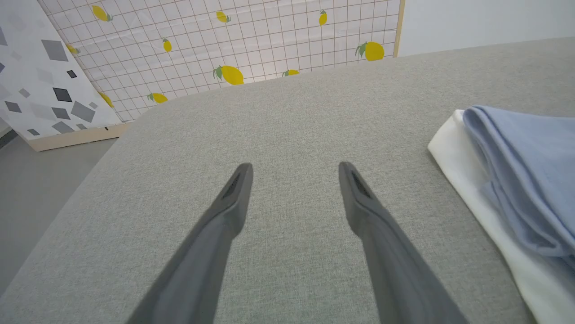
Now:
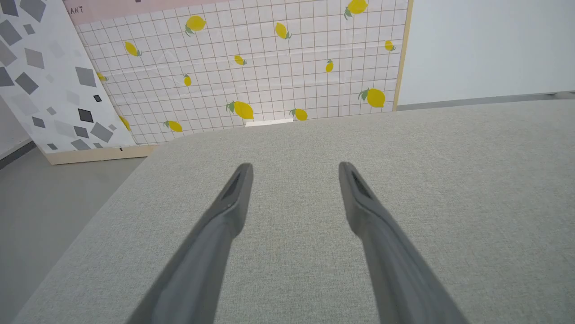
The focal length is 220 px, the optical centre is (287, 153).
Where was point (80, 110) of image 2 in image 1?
[55, 90]
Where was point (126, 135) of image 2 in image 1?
[109, 113]
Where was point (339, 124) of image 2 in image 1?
[341, 72]
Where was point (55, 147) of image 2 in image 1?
[37, 133]
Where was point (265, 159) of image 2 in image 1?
[261, 113]
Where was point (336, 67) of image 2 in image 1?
[330, 19]
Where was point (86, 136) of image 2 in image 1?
[67, 117]
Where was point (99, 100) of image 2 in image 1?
[74, 75]
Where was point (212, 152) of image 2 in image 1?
[199, 112]
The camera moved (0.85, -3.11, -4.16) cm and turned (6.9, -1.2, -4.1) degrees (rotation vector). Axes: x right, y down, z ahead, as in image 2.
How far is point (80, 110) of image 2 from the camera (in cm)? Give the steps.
In image 1: (55, 90)
Lens distortion: too large to triangulate
Depth ≈ 95.6 cm
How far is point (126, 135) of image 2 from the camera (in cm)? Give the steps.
In image 1: (109, 113)
Lens distortion: small
With the camera's turn undone = (109, 113) rotated by (-6.9, 1.2, 4.1) degrees = (122, 128)
Parallax in y = 128 - 135 = -7 px, too small to triangulate
Depth ≈ 103.3 cm
